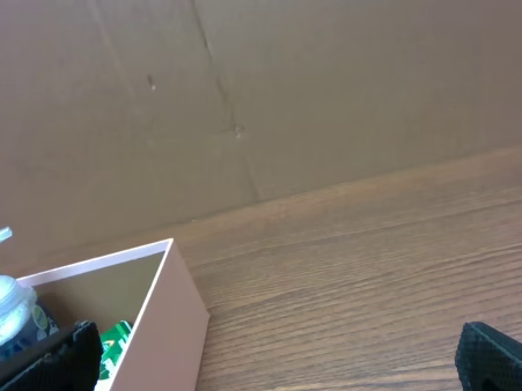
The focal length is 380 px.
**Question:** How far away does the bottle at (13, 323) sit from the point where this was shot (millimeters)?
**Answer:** The depth is 316mm.

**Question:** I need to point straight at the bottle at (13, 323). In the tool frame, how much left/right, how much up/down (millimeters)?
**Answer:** Go 222mm to the left and 150mm down.

